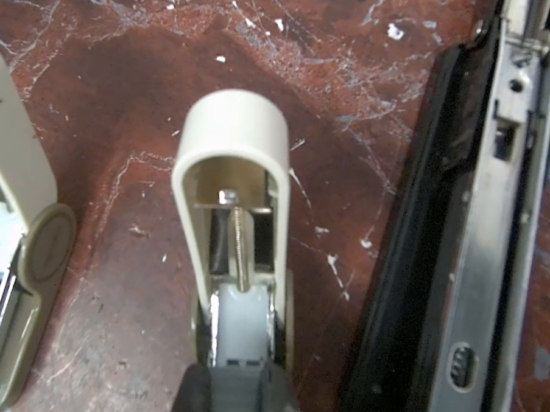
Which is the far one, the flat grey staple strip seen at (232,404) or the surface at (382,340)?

surface at (382,340)

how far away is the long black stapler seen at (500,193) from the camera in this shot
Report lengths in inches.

4.4

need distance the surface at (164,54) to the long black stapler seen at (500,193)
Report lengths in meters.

0.118

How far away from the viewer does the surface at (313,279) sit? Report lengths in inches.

5.4

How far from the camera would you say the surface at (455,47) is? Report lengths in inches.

5.7

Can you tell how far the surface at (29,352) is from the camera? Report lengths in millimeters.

129

